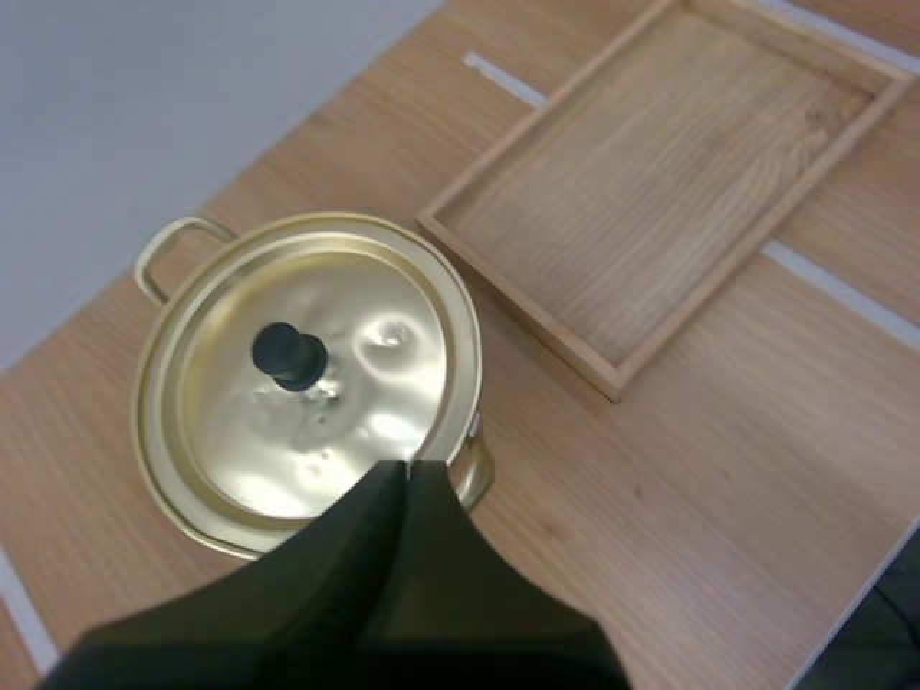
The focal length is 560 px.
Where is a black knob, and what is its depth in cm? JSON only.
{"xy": [292, 355], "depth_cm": 23.4}
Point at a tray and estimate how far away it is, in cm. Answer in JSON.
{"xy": [608, 216], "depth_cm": 33.7}
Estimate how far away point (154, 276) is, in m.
0.38
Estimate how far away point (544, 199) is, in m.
0.35
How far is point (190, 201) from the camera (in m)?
0.40
